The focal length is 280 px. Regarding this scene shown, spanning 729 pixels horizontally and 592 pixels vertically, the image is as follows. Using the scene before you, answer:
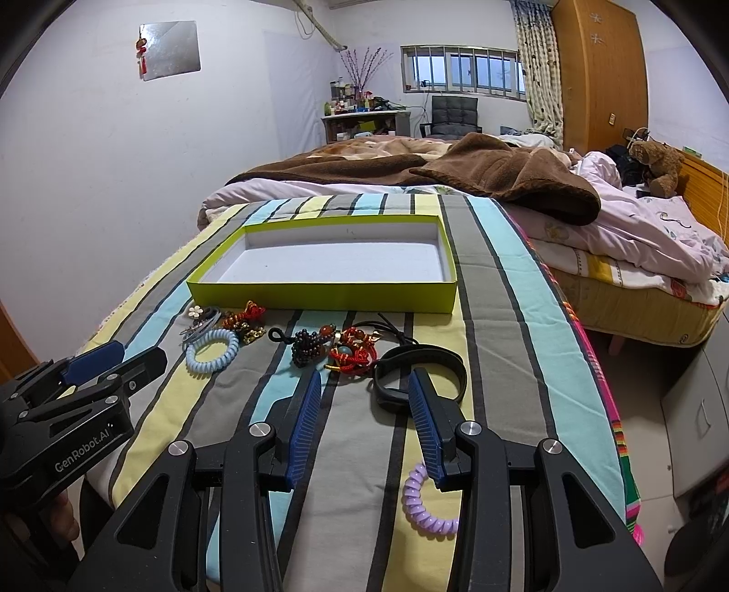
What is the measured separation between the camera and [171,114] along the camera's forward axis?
3.111 feet

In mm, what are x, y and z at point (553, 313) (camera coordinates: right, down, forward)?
(180, 7, 221)

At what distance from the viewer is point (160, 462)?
5.4 centimetres

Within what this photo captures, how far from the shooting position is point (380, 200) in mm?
487

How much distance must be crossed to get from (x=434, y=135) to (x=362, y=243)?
93.80 inches

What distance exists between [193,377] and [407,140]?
4.566 feet

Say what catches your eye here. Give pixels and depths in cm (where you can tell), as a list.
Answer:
- purple coil tie (426, 501)
- light blue coil hair tie (213, 350)
- black band (430, 350)
- dark bead bracelet (310, 348)
- floor (638, 410)
- empty yellow-green tray (318, 296): 24.9 cm

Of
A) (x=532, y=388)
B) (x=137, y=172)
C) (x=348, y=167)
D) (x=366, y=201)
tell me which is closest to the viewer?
(x=532, y=388)

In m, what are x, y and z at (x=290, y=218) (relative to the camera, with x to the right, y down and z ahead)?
(-0.126, -0.153, 0.466)

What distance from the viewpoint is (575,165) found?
32.11 inches

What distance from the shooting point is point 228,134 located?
4.452 ft

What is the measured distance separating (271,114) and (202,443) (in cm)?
218.5

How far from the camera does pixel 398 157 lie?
83.6 cm

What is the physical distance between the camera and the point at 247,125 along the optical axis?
147.1cm

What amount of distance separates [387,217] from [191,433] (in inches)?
12.59

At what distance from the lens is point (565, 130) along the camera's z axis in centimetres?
152.5

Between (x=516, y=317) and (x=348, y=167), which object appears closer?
(x=516, y=317)

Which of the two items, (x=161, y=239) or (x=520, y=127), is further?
(x=520, y=127)
